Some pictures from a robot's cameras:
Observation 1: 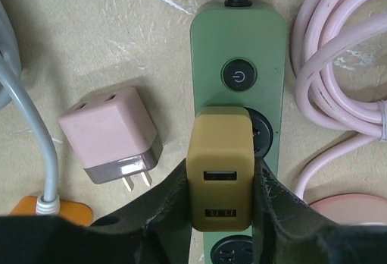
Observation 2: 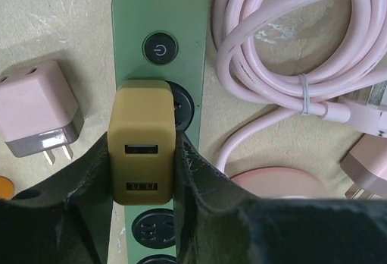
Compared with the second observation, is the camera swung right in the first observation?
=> No
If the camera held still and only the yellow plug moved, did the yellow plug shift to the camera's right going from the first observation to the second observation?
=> No
